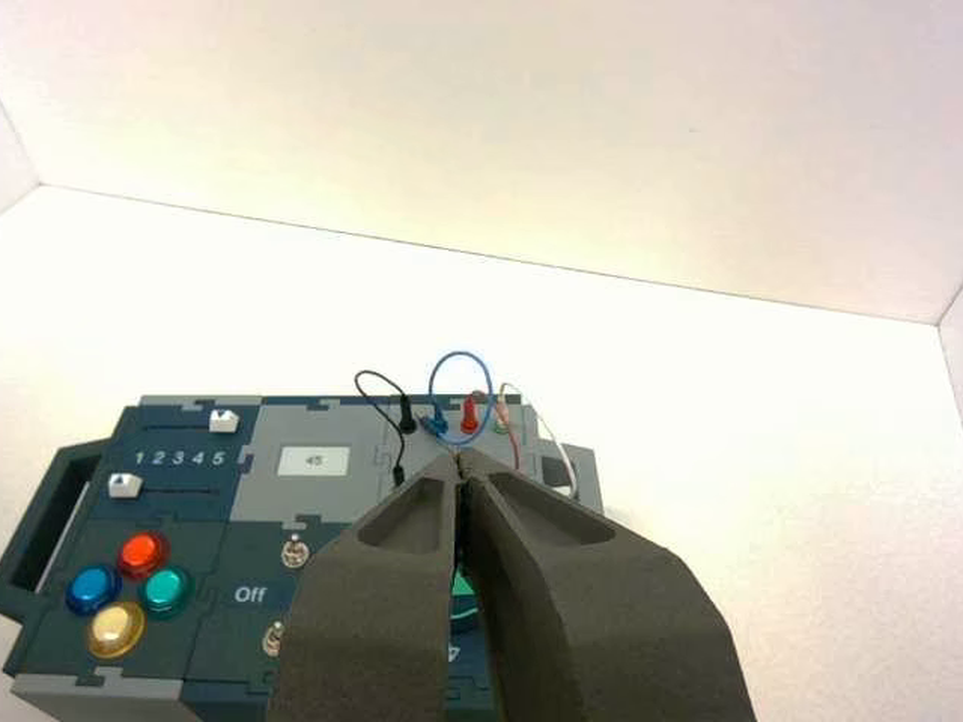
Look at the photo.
1. Sweeping sideways from the photo's centre, which direction gets you to the red button @ <143, 555> before you hit the edge, right or left?
left
2. Suppose the yellow button @ <116, 627> gets flicked horizontally so it leaves the picture as soon as possible. Does it go right or left?
left
